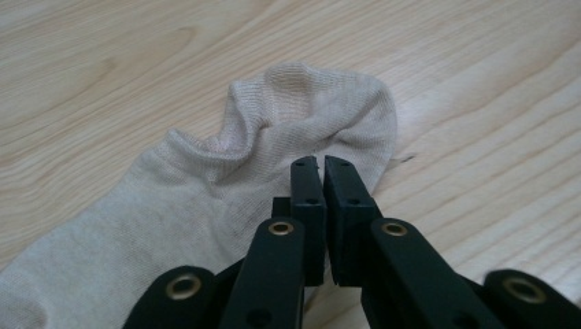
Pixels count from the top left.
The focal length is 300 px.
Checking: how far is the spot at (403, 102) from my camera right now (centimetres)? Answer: 13.1
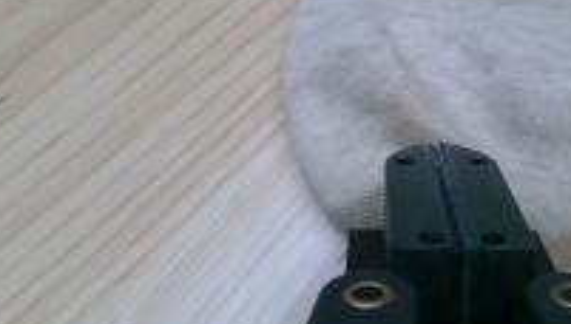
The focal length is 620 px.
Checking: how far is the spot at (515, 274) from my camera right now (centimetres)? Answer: 7.2
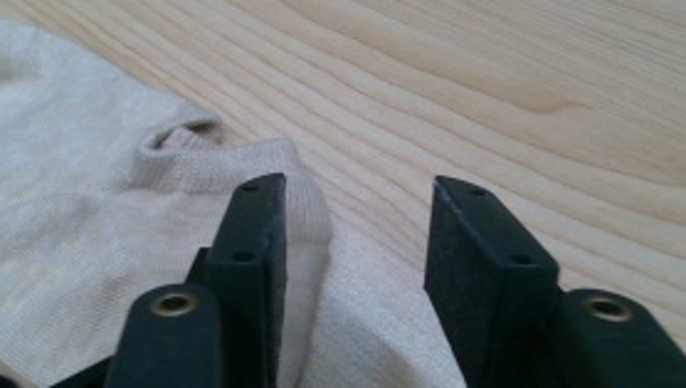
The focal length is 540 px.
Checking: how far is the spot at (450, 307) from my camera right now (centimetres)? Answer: 9.2
